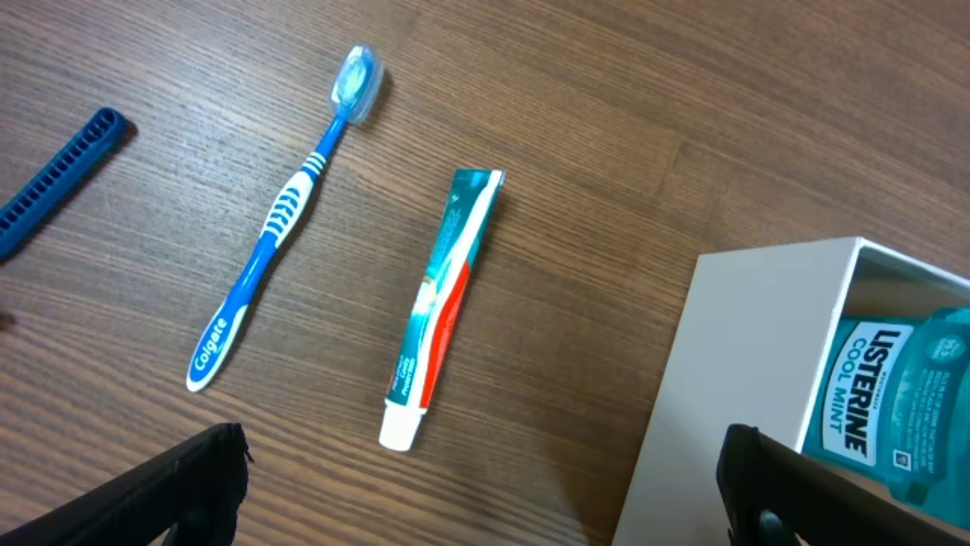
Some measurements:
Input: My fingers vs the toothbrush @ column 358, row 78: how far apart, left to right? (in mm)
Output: left by 60 mm
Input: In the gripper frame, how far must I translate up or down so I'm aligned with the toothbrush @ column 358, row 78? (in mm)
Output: up by 53 mm
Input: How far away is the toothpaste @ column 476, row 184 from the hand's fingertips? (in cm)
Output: around 17.0 cm
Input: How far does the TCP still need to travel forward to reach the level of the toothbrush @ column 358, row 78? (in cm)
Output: around 17.9 cm
